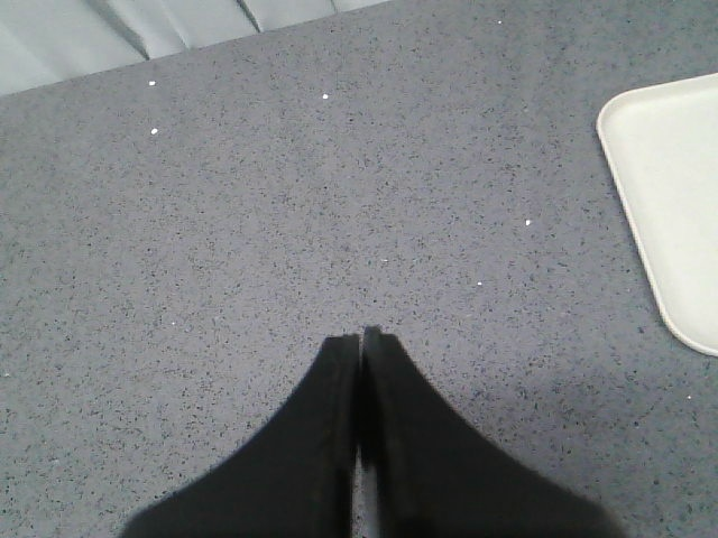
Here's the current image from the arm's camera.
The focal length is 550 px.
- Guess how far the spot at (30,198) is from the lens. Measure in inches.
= 23
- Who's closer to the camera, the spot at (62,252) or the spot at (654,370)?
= spot at (654,370)
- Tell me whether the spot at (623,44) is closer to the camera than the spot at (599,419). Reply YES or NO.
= NO
